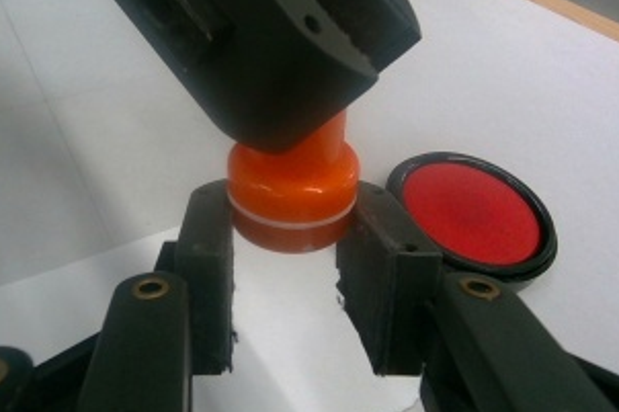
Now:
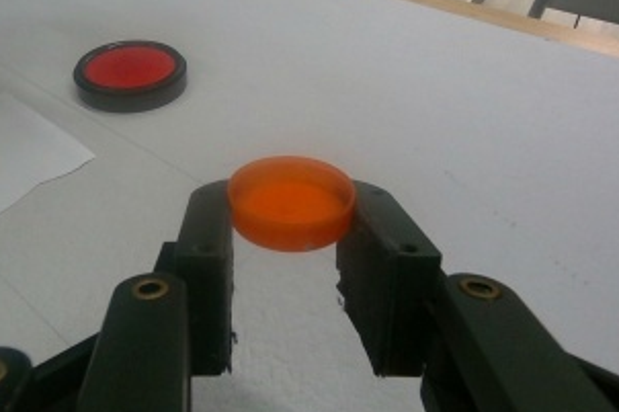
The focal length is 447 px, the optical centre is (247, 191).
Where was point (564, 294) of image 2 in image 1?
out of view
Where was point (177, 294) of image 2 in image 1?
on the gripper
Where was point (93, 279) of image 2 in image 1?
out of view
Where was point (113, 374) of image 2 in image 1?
on the gripper
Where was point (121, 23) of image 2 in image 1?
[417, 98]
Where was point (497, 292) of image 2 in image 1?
on the gripper
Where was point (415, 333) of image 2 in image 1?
on the gripper
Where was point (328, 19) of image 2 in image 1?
out of view
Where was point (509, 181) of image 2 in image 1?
out of view
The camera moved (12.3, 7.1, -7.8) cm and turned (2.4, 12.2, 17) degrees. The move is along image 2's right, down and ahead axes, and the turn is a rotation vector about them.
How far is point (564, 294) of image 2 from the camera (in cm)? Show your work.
In image 1: out of view, so can't triangulate
Depth by eye ~ 17.4 cm
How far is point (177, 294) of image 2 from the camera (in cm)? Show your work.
In image 1: it moves with the camera, so can't triangulate
Depth by eye ~ 6.7 cm
